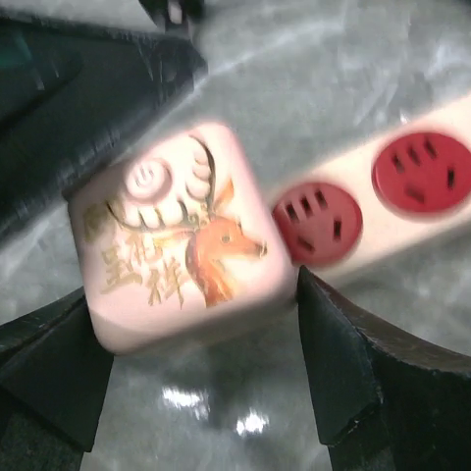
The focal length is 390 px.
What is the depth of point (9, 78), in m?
0.091
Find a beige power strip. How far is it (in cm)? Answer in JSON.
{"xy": [391, 231], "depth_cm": 13.5}
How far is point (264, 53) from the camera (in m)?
0.204
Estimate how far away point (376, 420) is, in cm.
6.2
